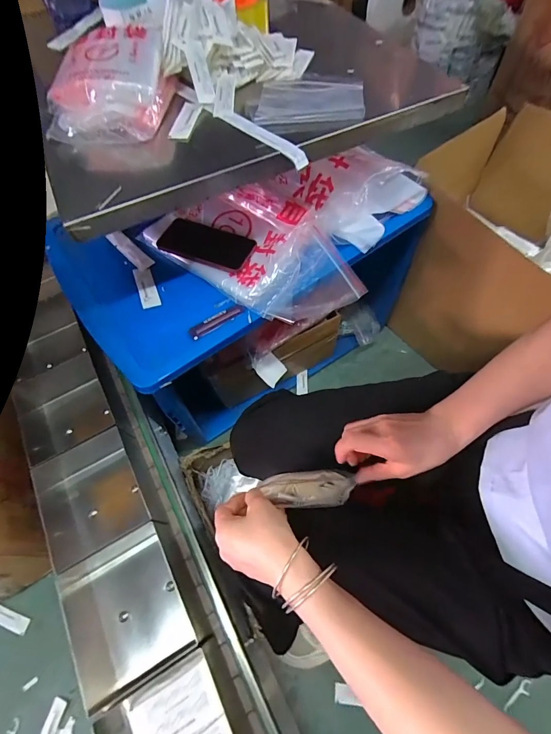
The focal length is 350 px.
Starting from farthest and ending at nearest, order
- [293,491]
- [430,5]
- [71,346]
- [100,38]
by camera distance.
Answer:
[430,5], [71,346], [100,38], [293,491]

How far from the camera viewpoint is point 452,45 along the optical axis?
1.476 meters

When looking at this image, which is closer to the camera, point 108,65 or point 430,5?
point 108,65

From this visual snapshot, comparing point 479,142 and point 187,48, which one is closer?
point 187,48

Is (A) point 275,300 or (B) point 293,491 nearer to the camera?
(B) point 293,491

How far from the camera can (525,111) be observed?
2.317 ft

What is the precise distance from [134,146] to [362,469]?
20.88 inches

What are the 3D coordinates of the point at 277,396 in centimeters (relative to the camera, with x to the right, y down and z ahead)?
(0.3, 4.4, 52.8)

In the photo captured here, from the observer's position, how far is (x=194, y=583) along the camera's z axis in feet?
1.620

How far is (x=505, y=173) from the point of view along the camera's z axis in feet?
2.520

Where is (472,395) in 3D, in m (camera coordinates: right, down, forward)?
(0.219, 0.032, 0.386)

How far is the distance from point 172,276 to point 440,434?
490 millimetres

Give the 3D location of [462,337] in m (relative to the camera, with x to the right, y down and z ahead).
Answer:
(0.422, -0.067, 0.785)

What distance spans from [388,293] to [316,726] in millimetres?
925

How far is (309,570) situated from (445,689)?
11.9 cm

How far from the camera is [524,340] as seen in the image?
0.382 m

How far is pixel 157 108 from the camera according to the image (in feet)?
1.644

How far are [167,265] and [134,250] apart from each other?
7.5 centimetres

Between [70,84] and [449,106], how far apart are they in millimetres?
530

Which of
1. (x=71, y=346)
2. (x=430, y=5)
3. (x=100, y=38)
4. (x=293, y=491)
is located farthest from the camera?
(x=430, y=5)

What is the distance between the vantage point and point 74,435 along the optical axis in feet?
2.005

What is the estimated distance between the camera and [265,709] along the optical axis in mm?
442

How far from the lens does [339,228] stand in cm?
59.1
